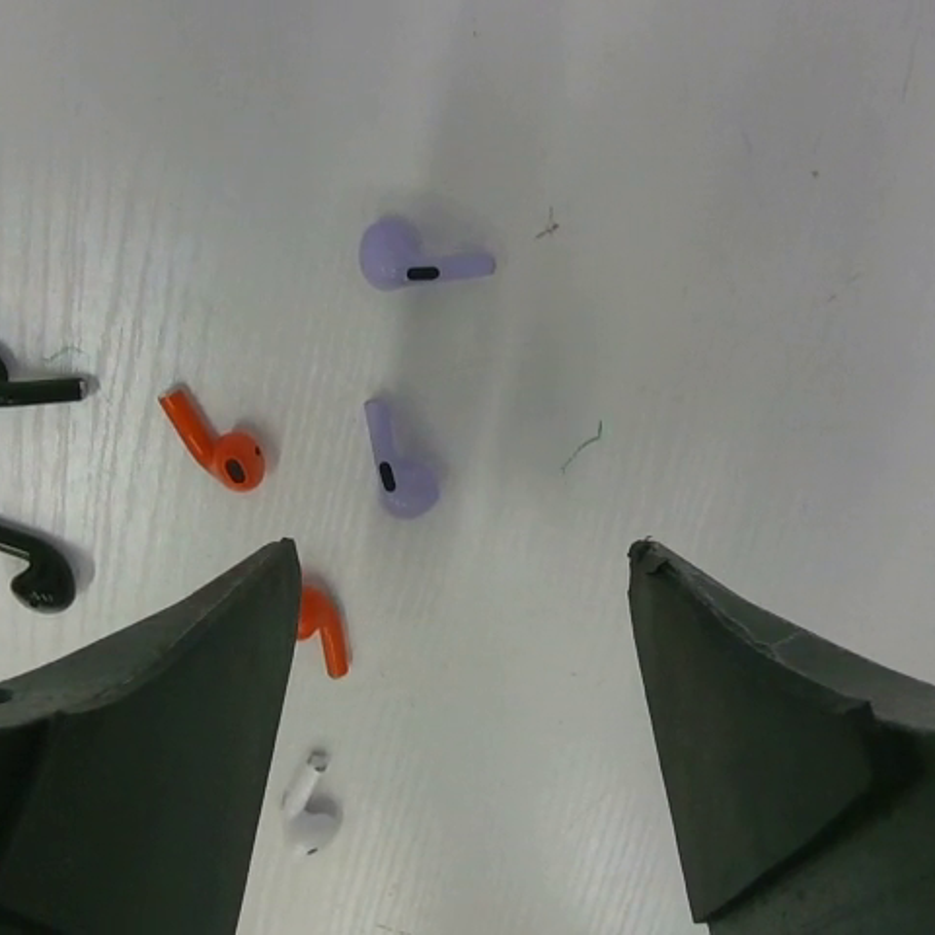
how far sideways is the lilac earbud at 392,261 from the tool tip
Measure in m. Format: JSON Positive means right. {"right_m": -0.018}
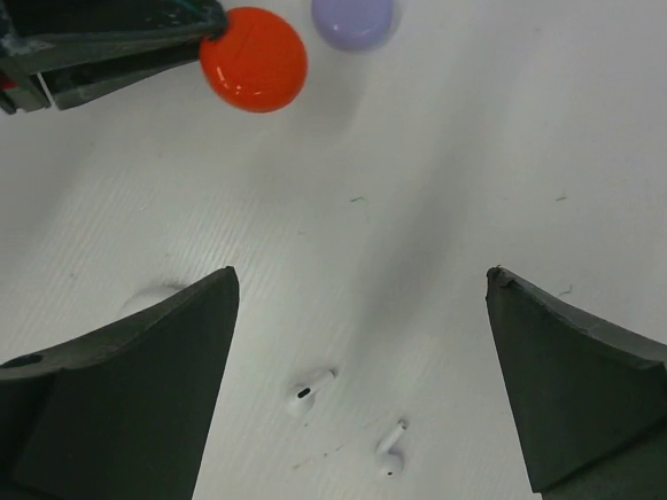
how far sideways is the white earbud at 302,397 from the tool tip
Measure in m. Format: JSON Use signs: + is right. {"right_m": -0.035}
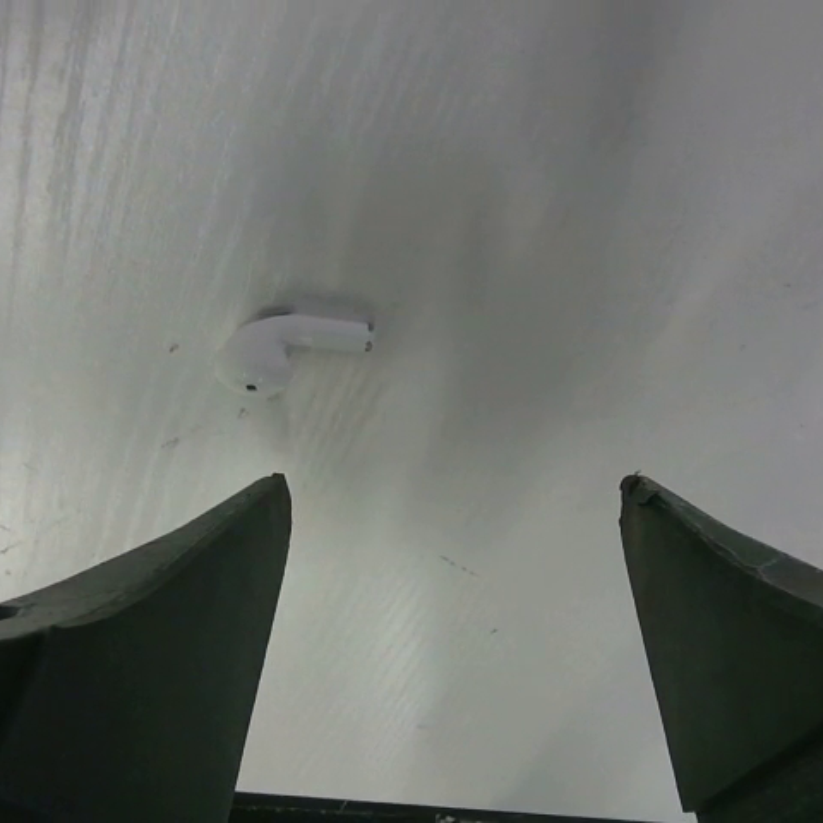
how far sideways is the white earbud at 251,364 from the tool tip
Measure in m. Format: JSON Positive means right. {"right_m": -0.044}
